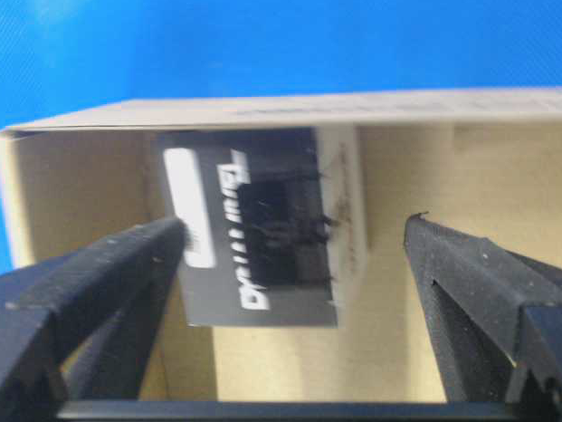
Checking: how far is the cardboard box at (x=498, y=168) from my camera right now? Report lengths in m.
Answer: It's 0.192 m away.
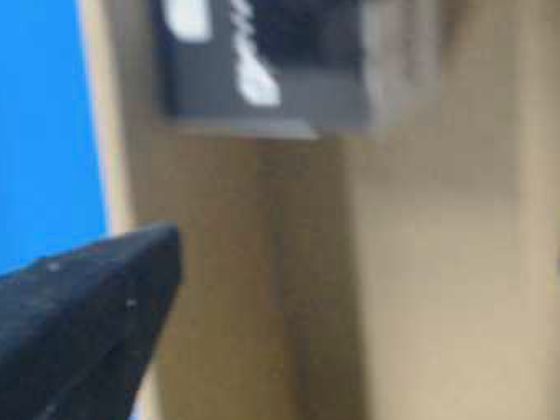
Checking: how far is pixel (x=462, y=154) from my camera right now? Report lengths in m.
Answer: It's 0.261 m away.
